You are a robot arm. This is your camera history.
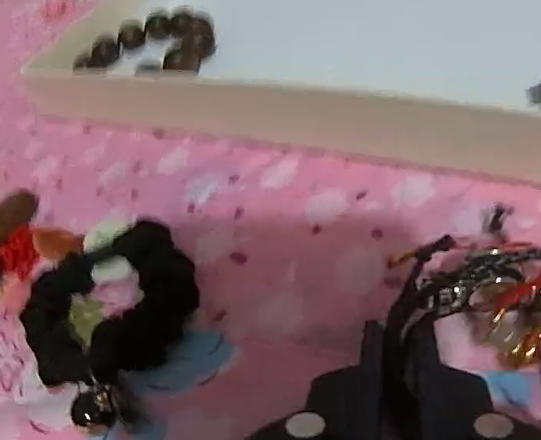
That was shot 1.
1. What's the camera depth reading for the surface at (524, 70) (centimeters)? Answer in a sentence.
From the viewpoint of this photo, the surface at (524, 70) is 18.5 centimetres away.
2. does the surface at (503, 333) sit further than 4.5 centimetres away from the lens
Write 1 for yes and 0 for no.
1
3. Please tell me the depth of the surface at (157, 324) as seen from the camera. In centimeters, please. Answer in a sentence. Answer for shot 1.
From the look of it, the surface at (157, 324) is 13.1 centimetres from the camera.
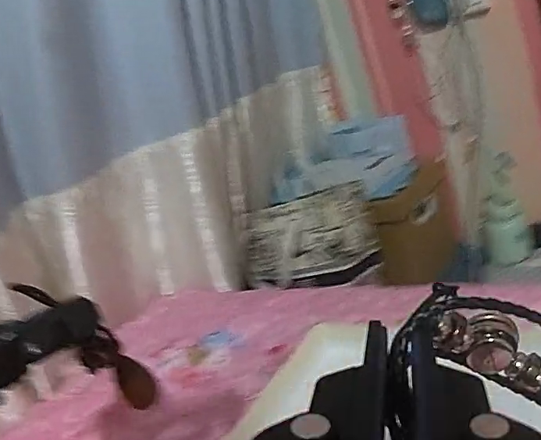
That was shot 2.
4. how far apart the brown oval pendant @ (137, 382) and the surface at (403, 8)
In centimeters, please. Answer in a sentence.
The estimated distance from the surface at (403, 8) to the brown oval pendant @ (137, 382) is 100.9 centimetres.
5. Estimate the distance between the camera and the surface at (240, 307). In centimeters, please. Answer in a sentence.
The camera sees the surface at (240, 307) at a depth of 66.0 centimetres.
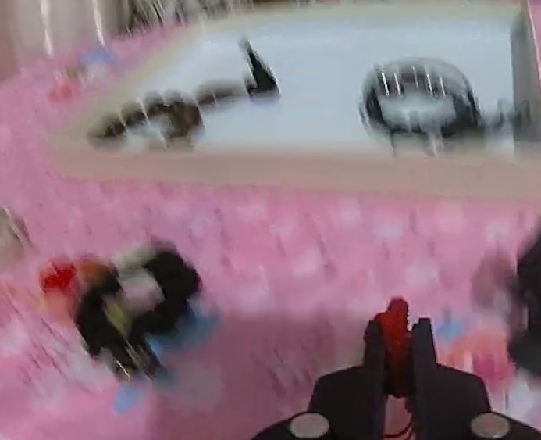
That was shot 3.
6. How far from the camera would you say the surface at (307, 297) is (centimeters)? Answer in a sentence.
Along the camera's viewing axis, the surface at (307, 297) is 20.1 centimetres out.
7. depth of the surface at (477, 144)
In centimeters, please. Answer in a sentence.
Measured from the camera, the surface at (477, 144) is 24.4 centimetres away.
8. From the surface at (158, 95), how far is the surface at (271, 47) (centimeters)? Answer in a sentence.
As the crow flies, the surface at (158, 95) to the surface at (271, 47) is 11.4 centimetres.
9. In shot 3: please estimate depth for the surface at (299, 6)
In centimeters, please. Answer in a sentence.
The distance between the lens and the surface at (299, 6) is 42.5 centimetres.
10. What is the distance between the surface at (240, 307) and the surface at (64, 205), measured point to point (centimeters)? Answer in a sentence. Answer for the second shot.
The surface at (240, 307) and the surface at (64, 205) sit about 30.5 centimetres from each other.
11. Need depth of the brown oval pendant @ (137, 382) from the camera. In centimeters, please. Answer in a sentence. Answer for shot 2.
Seen from the camera, the brown oval pendant @ (137, 382) lies at a depth of 24.7 centimetres.
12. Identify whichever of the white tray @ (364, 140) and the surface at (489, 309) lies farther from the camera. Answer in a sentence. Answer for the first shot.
Seen from the camera, of the white tray @ (364, 140) and the surface at (489, 309) the further one is the white tray @ (364, 140).
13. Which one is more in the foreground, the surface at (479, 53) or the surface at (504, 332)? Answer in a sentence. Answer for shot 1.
For the surface at (479, 53) versus the surface at (504, 332), closer to the camera is the surface at (504, 332).
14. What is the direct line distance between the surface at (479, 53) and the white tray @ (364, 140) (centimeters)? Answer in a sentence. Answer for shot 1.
The white tray @ (364, 140) lies at a distance from the surface at (479, 53) of about 8.9 centimetres.
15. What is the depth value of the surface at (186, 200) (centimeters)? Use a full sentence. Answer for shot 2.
The distance between the camera and the surface at (186, 200) comes out to 79.4 centimetres.
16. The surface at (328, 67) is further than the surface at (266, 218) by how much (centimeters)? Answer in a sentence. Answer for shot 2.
The extra depth of the surface at (328, 67) over the surface at (266, 218) is 26.9 centimetres.
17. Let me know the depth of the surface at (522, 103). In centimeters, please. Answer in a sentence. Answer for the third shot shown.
From where the picture was taken, the surface at (522, 103) is about 26.5 centimetres away.
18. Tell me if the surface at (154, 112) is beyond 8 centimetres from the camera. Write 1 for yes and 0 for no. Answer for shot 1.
1
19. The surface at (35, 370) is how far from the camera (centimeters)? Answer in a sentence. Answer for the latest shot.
The camera sees the surface at (35, 370) at a depth of 20.6 centimetres.
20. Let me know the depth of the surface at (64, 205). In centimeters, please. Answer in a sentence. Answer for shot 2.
Measured from the camera, the surface at (64, 205) is 68.1 centimetres away.
